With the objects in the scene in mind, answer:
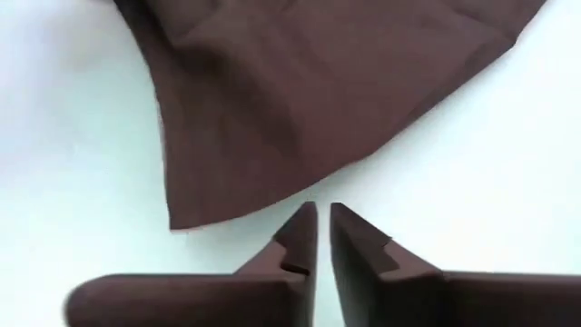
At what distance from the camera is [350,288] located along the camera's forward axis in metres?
0.074

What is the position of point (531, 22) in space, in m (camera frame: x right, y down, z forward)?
(0.162, -0.097, 0.199)

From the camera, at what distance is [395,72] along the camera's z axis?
18.3 cm

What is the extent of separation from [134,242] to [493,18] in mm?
270

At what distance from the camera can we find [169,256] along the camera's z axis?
0.563 ft

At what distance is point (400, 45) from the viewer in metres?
0.188

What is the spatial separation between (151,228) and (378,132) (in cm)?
14.7

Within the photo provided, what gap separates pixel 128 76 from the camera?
0.208 metres

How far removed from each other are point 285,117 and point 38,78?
190 mm

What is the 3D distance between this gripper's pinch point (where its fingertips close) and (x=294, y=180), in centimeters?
5.4

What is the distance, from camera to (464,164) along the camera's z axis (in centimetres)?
17.6

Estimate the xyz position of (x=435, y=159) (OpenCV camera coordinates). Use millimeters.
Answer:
(85, -4, 177)

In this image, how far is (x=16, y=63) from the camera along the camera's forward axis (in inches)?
8.57

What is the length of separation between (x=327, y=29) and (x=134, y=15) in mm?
132

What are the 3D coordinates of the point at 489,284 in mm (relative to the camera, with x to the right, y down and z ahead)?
(23, 14, 35)

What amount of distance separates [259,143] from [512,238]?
0.152m

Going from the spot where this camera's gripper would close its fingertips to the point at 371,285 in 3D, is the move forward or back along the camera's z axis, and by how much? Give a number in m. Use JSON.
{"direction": "back", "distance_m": 0.049}

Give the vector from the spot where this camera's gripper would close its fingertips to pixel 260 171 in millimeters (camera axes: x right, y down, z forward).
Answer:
(-30, -15, 57)

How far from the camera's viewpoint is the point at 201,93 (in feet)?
0.614

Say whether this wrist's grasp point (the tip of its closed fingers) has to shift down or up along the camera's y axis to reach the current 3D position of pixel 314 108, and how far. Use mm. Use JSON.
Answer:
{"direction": "up", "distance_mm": 52}

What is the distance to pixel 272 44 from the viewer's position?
0.624 ft

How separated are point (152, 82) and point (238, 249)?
0.132 metres
